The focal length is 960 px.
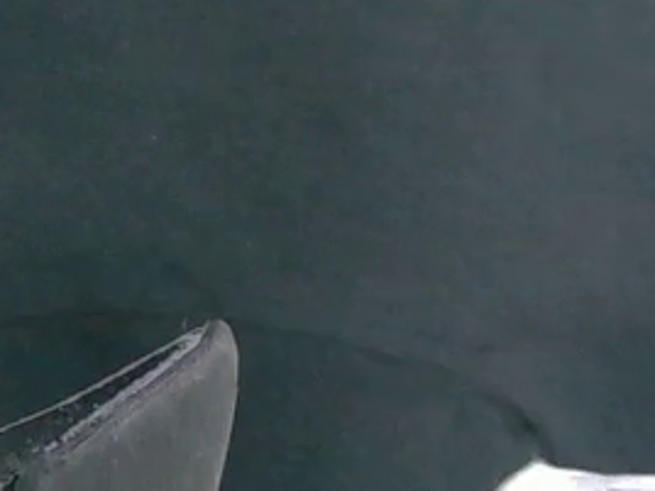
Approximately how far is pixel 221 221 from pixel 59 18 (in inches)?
2.49

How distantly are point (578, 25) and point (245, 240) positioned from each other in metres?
0.138

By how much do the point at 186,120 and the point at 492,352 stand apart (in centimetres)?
13.0

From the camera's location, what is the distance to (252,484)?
0.278 metres

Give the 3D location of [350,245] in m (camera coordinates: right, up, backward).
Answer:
(0.007, 0.000, -0.283)

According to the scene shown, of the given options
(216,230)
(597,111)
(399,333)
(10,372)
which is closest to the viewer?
(10,372)

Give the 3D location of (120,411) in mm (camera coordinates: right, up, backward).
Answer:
(-23, -19, -113)

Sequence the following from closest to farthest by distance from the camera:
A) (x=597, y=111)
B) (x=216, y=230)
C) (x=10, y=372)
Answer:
(x=10, y=372) → (x=216, y=230) → (x=597, y=111)

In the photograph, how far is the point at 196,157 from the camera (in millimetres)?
255

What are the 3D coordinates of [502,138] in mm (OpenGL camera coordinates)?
(57, 35, -306)

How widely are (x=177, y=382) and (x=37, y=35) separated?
13.2 centimetres

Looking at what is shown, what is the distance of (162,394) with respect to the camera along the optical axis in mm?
123

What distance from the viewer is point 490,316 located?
1.031 ft

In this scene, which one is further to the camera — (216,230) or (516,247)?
(516,247)

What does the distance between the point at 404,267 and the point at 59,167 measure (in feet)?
0.345

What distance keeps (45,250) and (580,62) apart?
183mm

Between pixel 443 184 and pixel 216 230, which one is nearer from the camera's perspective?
pixel 216 230

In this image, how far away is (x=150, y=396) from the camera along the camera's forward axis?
11.9 centimetres

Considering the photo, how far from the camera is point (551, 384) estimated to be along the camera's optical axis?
33.3 centimetres

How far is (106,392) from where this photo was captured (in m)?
0.121

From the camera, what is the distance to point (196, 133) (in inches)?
10.02

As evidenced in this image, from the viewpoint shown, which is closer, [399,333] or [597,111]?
[399,333]

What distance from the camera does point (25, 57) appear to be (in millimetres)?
232
